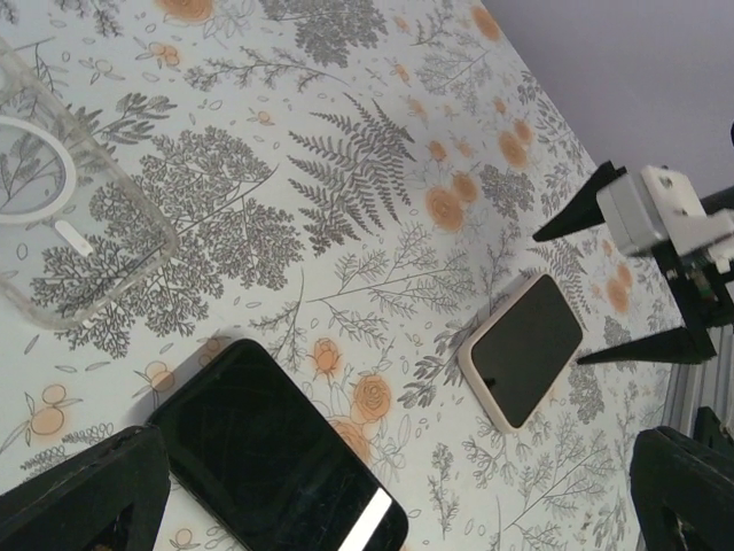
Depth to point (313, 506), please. about 255 mm
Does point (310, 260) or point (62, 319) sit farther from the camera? point (310, 260)
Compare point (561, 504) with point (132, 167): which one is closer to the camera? point (132, 167)
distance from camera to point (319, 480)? about 261 mm
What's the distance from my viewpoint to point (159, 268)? about 260 mm
